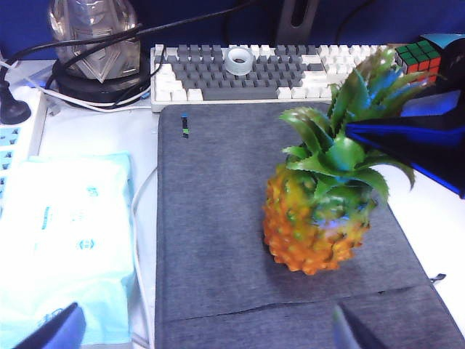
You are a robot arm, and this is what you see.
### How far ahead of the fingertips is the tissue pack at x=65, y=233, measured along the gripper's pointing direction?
17.2 centimeters

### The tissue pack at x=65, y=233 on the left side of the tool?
Yep

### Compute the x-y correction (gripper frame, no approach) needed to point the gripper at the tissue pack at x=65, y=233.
Left by 15.1 centimeters and down by 11.4 centimeters

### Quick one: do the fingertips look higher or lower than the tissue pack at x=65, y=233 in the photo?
Lower

